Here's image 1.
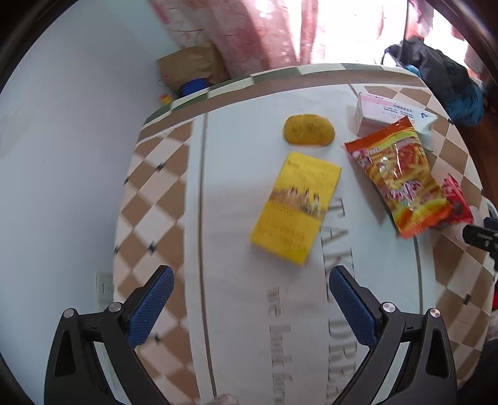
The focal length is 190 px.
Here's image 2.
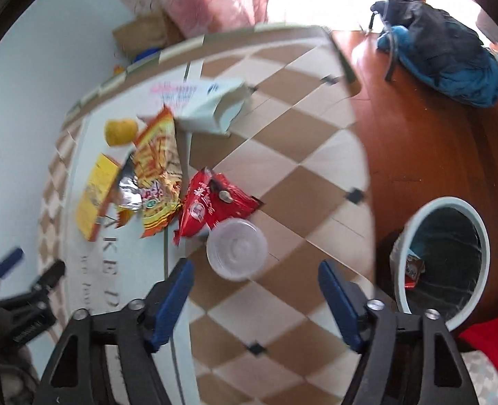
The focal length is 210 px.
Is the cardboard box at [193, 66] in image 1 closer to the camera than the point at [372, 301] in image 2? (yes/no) no
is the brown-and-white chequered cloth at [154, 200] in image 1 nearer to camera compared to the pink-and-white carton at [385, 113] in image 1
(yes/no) no
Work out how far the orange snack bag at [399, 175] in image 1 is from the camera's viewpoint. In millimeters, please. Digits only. 132
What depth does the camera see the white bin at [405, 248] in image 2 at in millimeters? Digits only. 258
